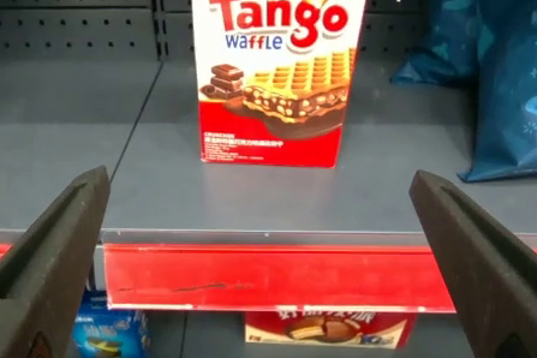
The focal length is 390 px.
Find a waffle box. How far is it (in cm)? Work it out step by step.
Pixel: (275, 66)
Edge pixels: (196, 72), (352, 72)
Size in the image = 352 - 196 = 156 px
Actual size: about 9.7 cm
Depth = focal length * actual size / size in the image = 390 * 9.7 / 156 = 24.2 cm
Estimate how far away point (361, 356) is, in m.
0.62
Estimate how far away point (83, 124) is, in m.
0.34
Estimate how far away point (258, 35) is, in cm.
23.1
